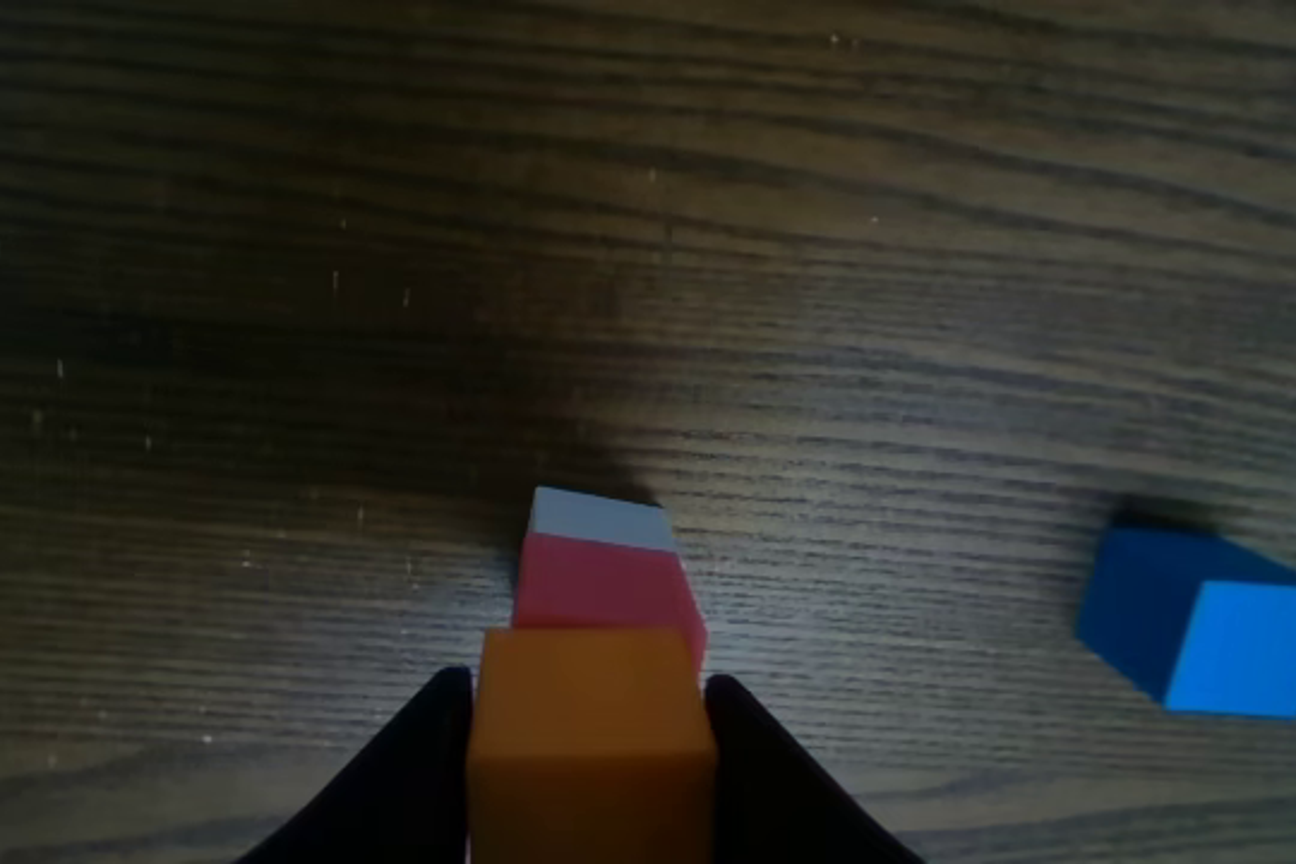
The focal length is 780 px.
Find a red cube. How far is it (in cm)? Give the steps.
Location: (608, 584)
Edge pixels: (522, 573), (700, 615)
Size in the image = √((700 - 522)² + (615 - 573)²) = 183 px
Physical size ≈ 2.8 cm
Depth = focal length · physical size / size in the image = 780 · 2.8 / 183 = 11.9 cm
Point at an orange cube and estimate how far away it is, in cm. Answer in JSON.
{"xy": [589, 750], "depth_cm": 8.2}
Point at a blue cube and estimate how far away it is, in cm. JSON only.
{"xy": [1206, 627], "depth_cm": 13.7}
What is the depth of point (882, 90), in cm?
13.7
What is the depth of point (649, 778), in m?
0.081
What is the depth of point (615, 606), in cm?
11.4
